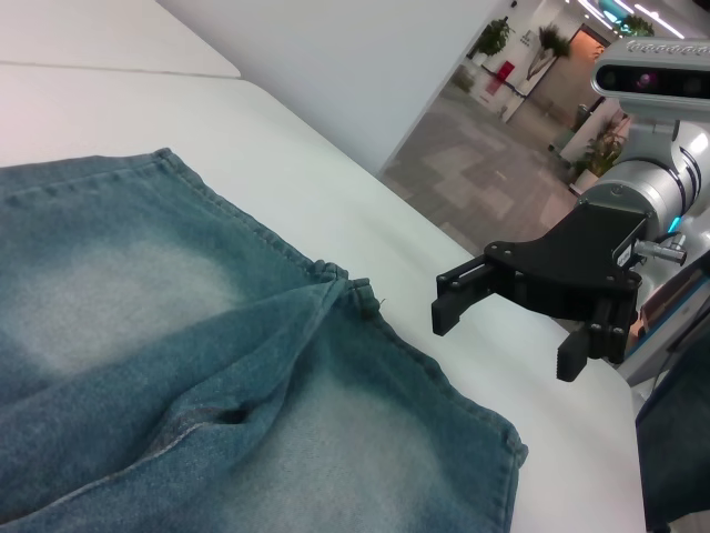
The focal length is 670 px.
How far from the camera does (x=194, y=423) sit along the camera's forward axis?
0.256 m

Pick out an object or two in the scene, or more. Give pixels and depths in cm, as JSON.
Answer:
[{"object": "hems", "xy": [254, 228], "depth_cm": 49.2}]

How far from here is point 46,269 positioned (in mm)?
330

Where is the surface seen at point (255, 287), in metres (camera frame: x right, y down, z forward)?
(-0.059, 0.011, 0.433)

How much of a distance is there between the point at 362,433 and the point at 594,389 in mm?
368

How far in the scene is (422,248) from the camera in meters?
0.695

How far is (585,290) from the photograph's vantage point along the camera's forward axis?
0.330 meters

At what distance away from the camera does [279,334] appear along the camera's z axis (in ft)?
1.143

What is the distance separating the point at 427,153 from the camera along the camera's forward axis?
4.118 meters

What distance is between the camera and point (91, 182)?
0.410m

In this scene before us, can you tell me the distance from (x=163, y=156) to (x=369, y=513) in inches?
11.71

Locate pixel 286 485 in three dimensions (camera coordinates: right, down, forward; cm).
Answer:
(-2.6, 9.5, 29.7)

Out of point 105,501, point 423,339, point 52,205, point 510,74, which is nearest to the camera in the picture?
point 105,501

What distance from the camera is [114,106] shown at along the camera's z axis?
0.546 metres

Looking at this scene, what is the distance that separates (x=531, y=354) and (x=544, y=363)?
0.015 meters

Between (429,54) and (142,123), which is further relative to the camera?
(429,54)

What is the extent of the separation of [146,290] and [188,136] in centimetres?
25.4

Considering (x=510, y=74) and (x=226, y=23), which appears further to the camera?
(x=510, y=74)
